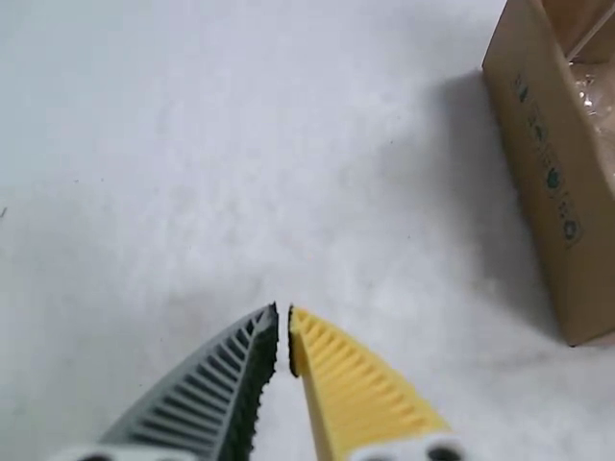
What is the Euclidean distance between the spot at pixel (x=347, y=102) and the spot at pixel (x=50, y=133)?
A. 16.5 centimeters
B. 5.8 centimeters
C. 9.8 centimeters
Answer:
A.
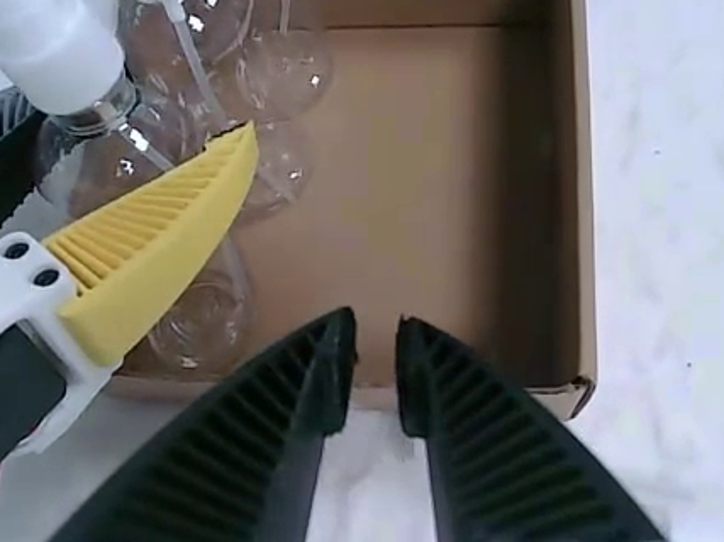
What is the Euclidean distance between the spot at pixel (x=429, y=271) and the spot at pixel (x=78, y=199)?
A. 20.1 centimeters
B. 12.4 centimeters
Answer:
B.
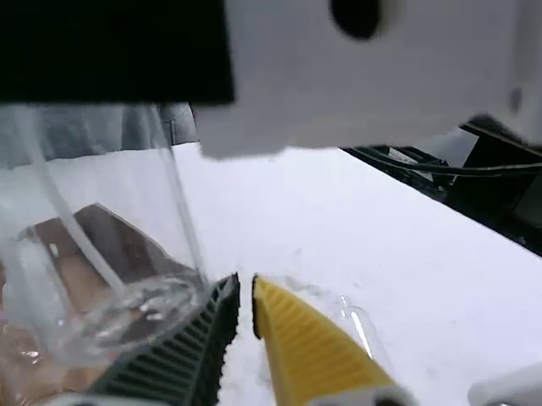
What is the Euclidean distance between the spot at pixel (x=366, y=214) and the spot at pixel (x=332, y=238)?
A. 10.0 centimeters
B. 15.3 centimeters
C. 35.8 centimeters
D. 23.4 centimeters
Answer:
A.
